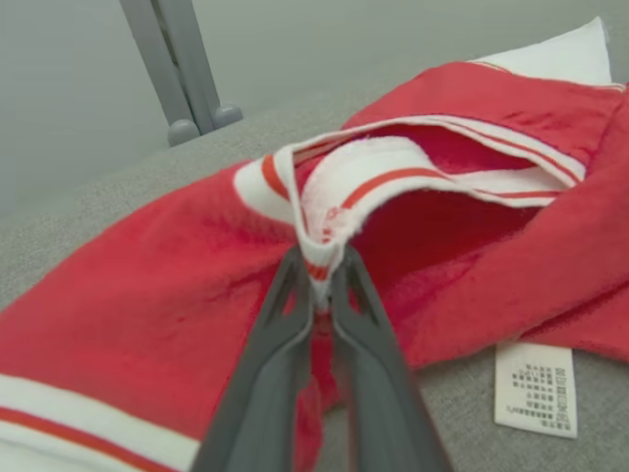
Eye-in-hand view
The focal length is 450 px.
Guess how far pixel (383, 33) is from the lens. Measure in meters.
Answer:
0.689 m
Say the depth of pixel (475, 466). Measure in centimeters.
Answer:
13.9 cm
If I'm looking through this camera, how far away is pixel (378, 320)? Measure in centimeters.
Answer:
8.4 cm
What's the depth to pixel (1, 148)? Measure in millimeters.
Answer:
498 mm
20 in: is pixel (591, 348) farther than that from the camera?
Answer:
no
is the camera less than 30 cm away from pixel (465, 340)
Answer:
yes
